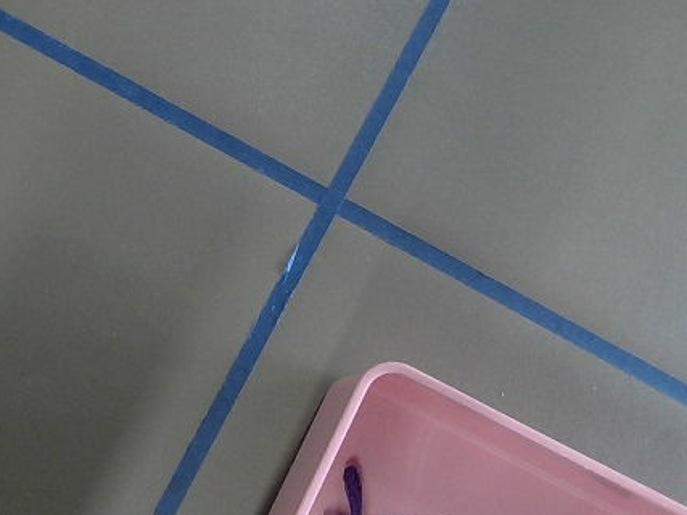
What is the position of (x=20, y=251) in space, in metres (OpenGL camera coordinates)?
(-0.162, 0.003, -0.360)

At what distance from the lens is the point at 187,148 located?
0.380m

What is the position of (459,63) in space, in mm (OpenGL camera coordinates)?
(62, 105, -411)

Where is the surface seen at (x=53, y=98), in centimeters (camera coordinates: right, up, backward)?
(-14.8, 8.1, -37.1)

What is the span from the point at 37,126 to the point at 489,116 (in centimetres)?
23.8

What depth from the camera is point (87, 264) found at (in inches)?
14.40

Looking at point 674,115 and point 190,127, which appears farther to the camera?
point 674,115

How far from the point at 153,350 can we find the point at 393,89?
0.612 feet

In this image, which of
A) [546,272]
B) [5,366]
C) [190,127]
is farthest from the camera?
[546,272]

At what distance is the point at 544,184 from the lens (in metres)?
0.414

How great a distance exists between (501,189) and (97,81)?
22.0 centimetres

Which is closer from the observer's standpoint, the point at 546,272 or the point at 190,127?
the point at 190,127

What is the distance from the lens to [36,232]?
0.363m

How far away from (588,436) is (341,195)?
0.182 metres

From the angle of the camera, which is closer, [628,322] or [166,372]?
[166,372]

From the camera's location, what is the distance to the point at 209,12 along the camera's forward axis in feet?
1.277

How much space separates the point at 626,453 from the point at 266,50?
286 millimetres

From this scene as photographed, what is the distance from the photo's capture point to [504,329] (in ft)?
1.318

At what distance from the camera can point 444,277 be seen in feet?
1.308

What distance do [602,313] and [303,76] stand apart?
204 mm

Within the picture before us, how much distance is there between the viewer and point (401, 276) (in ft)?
1.294

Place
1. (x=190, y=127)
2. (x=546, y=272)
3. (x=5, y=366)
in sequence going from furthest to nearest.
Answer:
(x=546, y=272), (x=190, y=127), (x=5, y=366)

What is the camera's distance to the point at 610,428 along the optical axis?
407 mm
